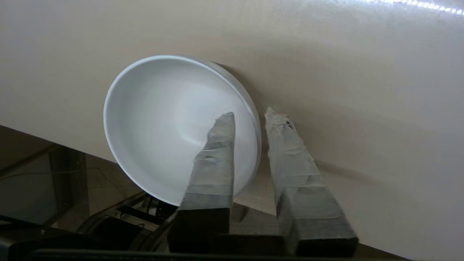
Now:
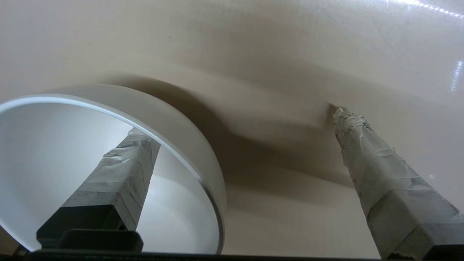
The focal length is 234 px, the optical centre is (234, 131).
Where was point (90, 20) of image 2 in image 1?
[169, 21]
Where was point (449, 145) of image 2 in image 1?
[442, 100]
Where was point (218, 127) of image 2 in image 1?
[256, 95]
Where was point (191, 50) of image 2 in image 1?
[237, 37]
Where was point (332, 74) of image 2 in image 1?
[341, 48]
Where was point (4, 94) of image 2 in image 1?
[105, 79]
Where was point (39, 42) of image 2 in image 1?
[133, 39]
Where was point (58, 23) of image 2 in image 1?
[148, 25]
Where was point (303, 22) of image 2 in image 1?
[317, 11]
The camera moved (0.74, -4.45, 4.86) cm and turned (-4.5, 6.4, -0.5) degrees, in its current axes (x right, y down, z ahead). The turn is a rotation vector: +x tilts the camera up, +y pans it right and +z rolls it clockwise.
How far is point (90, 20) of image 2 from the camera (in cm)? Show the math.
Match in image 1: (169, 21)
Lens distortion: small
Without the rotation = (169, 21) rotated by (4.5, -6.4, 0.5) degrees = (137, -8)
Parallax in x = 137 - 90 = 47 px
Pixels from centre = 137 - 234 = -97 px
Depth = (focal length * move right - pixels from centre * move ahead) / parallax = (234 * 0.74 - (-97) * 4.86) / 47 = (173.16 - (-471.42)) / 47 = 644.58 / 47 = 13.7 cm
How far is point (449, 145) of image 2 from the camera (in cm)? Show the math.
Match in image 1: (442, 100)
Lens distortion: small
Without the rotation = (442, 100) rotated by (4.5, -6.4, 0.5) degrees = (402, 86)
Parallax in y = 86 - 145 = -59 px
Pixels from centre = 86 - 131 = -45 px
Depth = (focal length * move down - pixels from centre * move ahead) / parallax = (234 * (-4.45) - (-45) * 4.86) / (-59) = (-1041.3 - (-218.7)) / (-59) = -822.6 / (-59) = 13.9 cm
